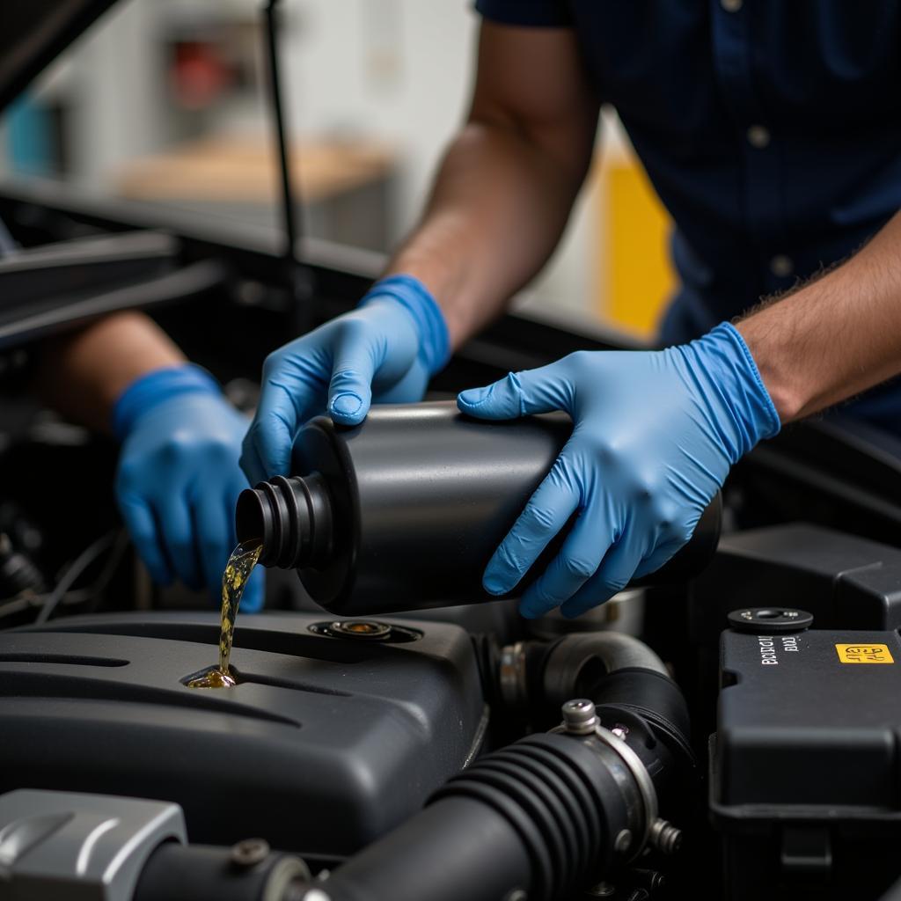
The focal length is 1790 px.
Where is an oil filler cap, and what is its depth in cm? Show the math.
Position in the image: (771, 620)
Edge pixels: (728, 620), (813, 620)
Size in the image = 813 − 728 = 85 px
Actual size ≈ 4.2 cm
Distance = focal length × actual size / size in the image = 1790 × 4.2 / 85 = 88.4 cm
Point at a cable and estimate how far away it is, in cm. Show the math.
Position in the image: (74, 575)
Edge pixels: (34, 623), (113, 529)
Size in the image = √((113 − 34)² + (623 − 529)²) = 123 px
Actual size ≈ 8.0 cm
Distance = focal length × actual size / size in the image = 1790 × 8.0 / 123 = 116.4 cm
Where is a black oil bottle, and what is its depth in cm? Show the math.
Position in the image: (413, 505)
Edge pixels: (236, 516), (719, 498)
Size in the image = √((719 − 236)² + (516 − 498)²) = 483 px
Actual size ≈ 24.2 cm
Distance = focal length × actual size / size in the image = 1790 × 24.2 / 483 = 89.7 cm
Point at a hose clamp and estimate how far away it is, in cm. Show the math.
Position in the image: (628, 758)
Edge pixels: (575, 700), (653, 826)
Size in the image = √((653 − 575)² + (826 − 700)²) = 148 px
Actual size ≈ 6.9 cm
Distance = focal length × actual size / size in the image = 1790 × 6.9 / 148 = 83.5 cm
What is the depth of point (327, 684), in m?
0.87
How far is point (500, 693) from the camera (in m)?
0.96
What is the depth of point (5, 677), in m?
0.88
